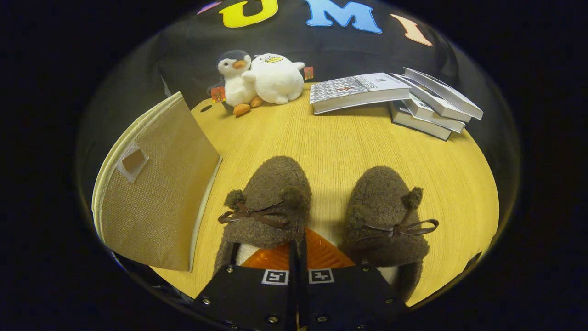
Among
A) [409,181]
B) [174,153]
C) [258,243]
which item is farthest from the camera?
[409,181]

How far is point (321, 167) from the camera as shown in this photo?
0.799ft

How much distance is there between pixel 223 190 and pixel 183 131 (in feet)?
0.442

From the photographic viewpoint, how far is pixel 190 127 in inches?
7.16

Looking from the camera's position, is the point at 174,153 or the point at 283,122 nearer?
the point at 174,153

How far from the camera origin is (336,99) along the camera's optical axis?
28.9 centimetres

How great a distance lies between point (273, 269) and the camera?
0.075 metres

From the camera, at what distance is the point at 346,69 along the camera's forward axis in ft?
1.435

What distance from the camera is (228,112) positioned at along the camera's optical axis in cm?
42.4

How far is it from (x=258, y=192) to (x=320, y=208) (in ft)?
0.321

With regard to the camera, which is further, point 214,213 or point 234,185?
point 234,185

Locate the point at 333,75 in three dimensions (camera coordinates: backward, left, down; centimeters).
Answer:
(-47.2, -14.2, -43.8)

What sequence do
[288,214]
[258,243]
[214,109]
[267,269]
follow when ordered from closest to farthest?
[267,269], [258,243], [288,214], [214,109]

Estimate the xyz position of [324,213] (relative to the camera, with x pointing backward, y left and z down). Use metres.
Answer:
(-0.196, -0.036, 0.066)

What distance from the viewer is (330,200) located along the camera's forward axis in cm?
20.7

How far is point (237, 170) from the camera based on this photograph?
267 mm

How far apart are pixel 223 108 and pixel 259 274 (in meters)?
0.574

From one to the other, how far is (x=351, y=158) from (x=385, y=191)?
125 millimetres

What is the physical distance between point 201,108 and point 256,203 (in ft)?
2.199

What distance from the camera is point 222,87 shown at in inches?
12.56

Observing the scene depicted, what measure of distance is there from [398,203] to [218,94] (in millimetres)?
470

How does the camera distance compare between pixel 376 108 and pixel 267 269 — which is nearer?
pixel 267 269

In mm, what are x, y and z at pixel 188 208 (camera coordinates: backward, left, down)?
(-179, 167, 65)
